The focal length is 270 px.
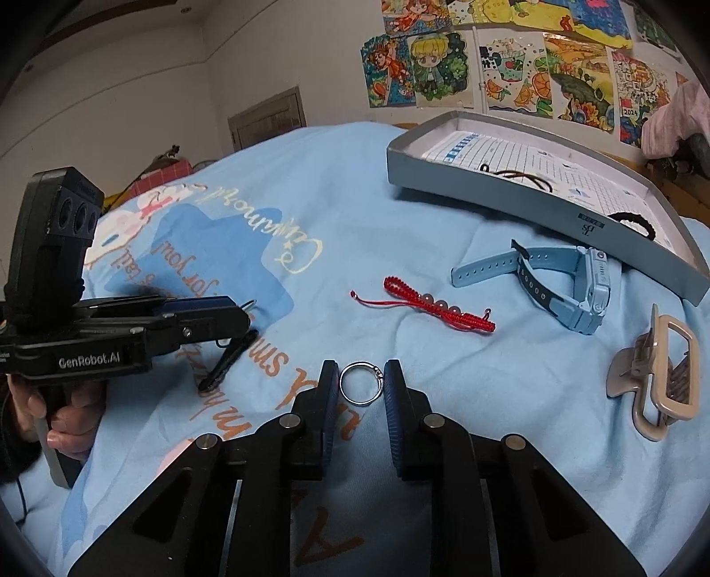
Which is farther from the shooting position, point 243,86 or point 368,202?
point 243,86

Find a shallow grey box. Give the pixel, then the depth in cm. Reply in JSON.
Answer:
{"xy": [524, 200], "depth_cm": 17.2}

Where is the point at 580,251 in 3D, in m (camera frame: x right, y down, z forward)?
(0.151, -0.032, 0.137)

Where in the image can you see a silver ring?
(360, 383)

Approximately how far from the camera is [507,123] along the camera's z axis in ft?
1.004

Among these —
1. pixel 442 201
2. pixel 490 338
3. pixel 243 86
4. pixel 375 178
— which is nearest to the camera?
pixel 490 338

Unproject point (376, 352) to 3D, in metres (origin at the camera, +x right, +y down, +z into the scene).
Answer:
(0.010, 0.026, 0.134)

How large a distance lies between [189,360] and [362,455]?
121 mm

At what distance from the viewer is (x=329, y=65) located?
40.30 inches

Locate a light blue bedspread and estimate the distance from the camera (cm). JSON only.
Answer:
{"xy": [377, 213], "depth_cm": 24.3}

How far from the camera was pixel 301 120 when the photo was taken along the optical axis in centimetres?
135.9

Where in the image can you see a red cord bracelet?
(437, 307)

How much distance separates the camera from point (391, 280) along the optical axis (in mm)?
170

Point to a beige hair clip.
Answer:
(657, 382)

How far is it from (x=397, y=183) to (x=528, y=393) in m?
0.205

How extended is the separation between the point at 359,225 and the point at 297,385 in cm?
15.6

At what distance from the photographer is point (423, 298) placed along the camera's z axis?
0.157 meters

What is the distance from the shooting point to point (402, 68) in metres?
0.859

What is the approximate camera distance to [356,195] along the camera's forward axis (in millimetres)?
263

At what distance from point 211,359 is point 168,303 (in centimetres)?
5.5

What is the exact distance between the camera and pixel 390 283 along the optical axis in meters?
0.168

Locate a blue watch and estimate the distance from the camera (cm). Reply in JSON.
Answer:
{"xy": [573, 284], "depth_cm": 14.8}

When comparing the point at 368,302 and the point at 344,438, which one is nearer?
the point at 344,438
